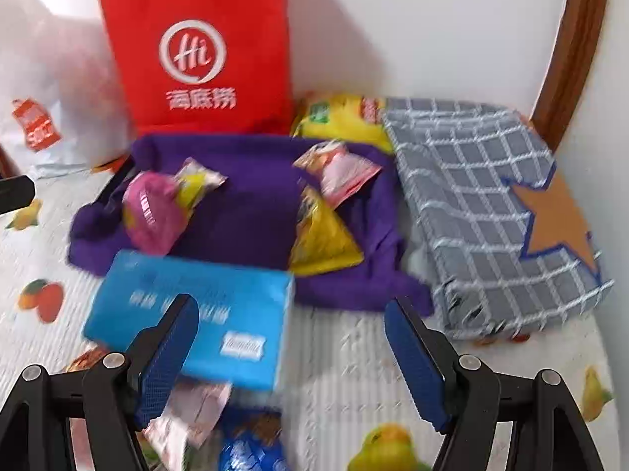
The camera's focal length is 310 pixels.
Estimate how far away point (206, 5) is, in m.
0.27
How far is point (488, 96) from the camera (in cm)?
42.6
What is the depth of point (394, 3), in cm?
34.0
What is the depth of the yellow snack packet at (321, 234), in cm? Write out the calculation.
Real span ≈ 5.5 cm
Edge pixels: (296, 229), (354, 241)
Apparent span = √((354 - 296)² + (241 - 229)²) = 59 px
Depth = focal length × real span / apparent span = 310 × 5.5 / 59 = 28.9 cm
